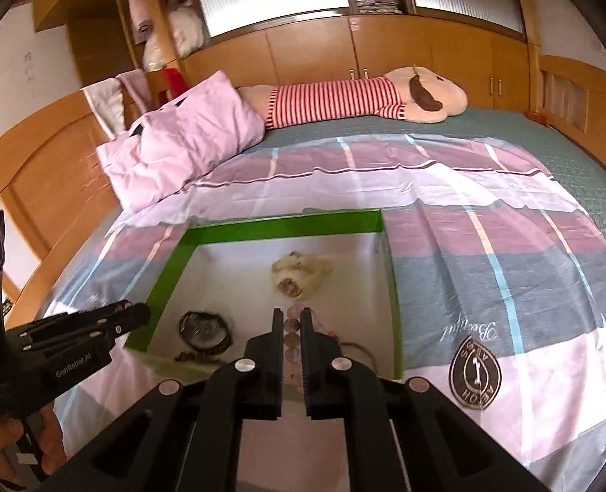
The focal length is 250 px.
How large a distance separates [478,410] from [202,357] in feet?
1.00

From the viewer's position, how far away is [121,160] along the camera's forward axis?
23.42 inches

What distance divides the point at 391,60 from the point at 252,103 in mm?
690

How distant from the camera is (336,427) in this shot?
7.35 inches

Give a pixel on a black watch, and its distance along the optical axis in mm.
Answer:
(203, 330), 285 mm

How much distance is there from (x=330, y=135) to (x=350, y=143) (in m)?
0.14

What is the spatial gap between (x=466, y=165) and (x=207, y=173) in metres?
0.71

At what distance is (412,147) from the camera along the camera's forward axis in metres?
0.58

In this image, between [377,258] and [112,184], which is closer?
[377,258]

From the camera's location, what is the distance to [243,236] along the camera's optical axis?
1.142ft

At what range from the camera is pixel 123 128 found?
2.126ft

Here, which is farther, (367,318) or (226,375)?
(367,318)

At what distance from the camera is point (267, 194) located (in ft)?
1.74

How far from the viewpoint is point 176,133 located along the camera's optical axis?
0.62m

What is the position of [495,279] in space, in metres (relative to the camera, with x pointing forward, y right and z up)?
(0.262, 0.259, -0.042)

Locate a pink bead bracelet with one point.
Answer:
[291, 336]

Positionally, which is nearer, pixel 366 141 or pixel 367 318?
pixel 367 318

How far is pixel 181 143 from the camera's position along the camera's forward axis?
2.049ft

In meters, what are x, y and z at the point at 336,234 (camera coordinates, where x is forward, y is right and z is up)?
(0.326, 0.043, 0.015)
